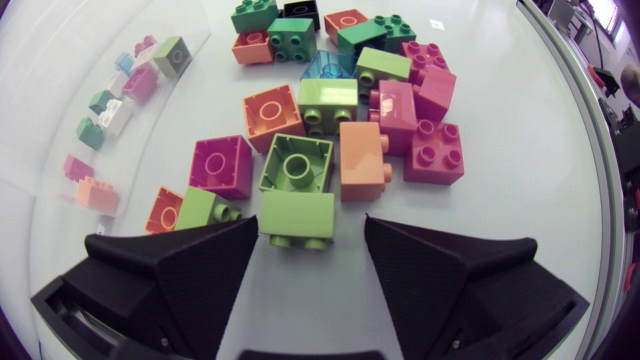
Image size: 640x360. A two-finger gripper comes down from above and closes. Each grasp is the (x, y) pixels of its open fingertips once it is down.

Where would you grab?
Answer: [[302, 271], [306, 185]]

